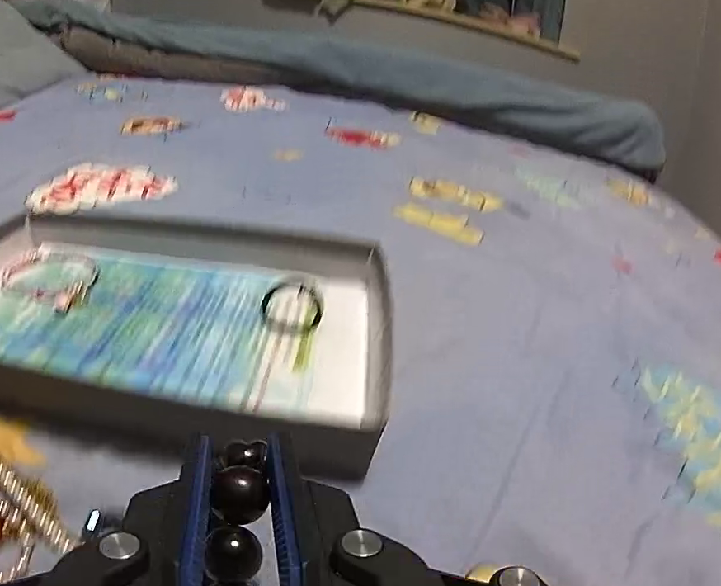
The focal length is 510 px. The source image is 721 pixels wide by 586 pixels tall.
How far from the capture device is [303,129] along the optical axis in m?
0.849

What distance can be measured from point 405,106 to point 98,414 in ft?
3.725

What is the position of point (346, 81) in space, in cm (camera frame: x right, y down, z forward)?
(-1.2, -51.8, 117.9)

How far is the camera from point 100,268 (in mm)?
347

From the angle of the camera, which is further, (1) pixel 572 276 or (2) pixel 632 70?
(2) pixel 632 70

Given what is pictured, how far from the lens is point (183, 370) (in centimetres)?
26.4

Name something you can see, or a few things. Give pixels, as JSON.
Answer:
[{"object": "tray", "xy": [374, 347]}, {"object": "black bead bracelet", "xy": [237, 553]}]

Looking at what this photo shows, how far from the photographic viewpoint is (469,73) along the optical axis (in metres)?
1.195

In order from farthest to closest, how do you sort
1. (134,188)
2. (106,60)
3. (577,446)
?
(106,60) > (134,188) > (577,446)

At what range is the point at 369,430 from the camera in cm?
20.2

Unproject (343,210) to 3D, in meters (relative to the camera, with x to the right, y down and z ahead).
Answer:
(-0.016, -0.085, 0.523)

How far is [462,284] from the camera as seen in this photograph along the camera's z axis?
16.46 inches

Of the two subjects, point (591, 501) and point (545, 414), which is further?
point (545, 414)

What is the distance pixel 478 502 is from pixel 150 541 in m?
0.178

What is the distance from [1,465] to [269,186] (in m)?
0.428

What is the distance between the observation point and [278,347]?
0.976 ft

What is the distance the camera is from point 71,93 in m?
0.856

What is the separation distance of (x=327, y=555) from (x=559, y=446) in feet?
0.750
